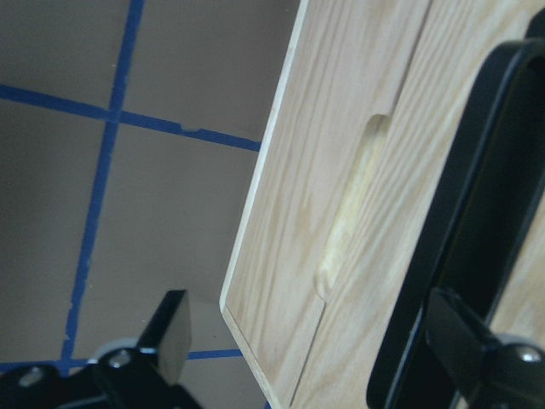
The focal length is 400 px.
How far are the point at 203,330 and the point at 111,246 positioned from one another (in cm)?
13.5

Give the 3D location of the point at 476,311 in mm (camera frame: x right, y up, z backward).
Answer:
(77, -43, -156)

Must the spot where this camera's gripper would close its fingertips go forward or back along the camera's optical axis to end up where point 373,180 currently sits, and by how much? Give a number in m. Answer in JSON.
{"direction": "forward", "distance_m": 0.073}

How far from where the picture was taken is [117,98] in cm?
30.9

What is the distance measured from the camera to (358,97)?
25.3 centimetres

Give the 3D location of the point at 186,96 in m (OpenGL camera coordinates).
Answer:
(-0.076, 0.088, -0.329)

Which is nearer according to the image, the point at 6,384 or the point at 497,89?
the point at 6,384

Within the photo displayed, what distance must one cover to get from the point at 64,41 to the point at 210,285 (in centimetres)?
24.6

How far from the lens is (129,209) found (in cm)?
34.2

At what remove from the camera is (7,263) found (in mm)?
316

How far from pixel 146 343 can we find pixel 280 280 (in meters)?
0.204

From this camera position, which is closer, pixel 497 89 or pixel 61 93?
pixel 497 89

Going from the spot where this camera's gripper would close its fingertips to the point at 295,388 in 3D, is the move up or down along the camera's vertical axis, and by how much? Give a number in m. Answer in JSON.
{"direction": "down", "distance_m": 0.090}

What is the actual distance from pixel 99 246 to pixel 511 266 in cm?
30.8

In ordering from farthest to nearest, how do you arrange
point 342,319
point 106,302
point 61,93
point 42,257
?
point 106,302 > point 42,257 > point 61,93 > point 342,319

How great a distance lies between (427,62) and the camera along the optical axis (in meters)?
0.207

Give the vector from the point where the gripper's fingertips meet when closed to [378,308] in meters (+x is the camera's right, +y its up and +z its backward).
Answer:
(0.043, -0.019, -0.059)

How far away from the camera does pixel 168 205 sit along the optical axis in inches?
13.95

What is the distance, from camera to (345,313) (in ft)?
0.790

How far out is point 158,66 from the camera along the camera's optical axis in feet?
1.027

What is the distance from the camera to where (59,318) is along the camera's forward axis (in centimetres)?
34.8

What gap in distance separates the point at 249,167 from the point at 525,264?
255mm

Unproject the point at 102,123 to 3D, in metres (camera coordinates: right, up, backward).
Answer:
(-0.138, 0.062, -0.310)

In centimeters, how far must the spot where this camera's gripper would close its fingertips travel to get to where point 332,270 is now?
10.0

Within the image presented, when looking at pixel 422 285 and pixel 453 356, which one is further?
pixel 422 285

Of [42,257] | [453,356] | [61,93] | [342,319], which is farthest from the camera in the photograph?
[42,257]

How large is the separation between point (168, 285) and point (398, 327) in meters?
0.272
